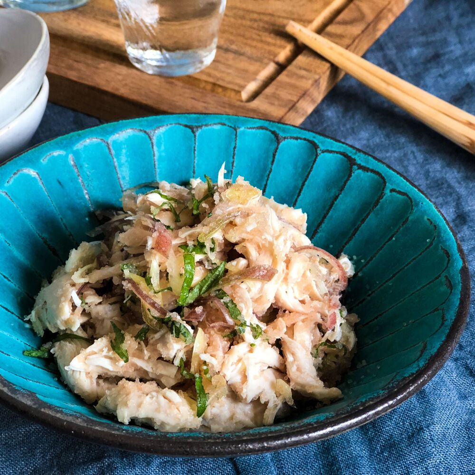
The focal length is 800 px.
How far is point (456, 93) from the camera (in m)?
0.490
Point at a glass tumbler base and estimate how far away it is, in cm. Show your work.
Location: (171, 61)
Opposite edges: (128, 59), (212, 61)
Size in pixels = sqrt((212 - 128)^2 + (61 - 59)^2) = 84 px
Physical size: about 4.7 cm
Distance = focal length * physical size / size in pixels = 800 * 4.7 / 84 = 44.8 cm
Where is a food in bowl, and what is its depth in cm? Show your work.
Location: (198, 310)
Opposite edges: (27, 318), (355, 315)
Size in pixels = sqrt((355 - 27)^2 + (318 - 315)^2) = 328 px
Physical size: about 12.6 cm
Distance = focal length * physical size / size in pixels = 800 * 12.6 / 328 = 30.7 cm
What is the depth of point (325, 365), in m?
0.320
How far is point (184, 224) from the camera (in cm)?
32.1
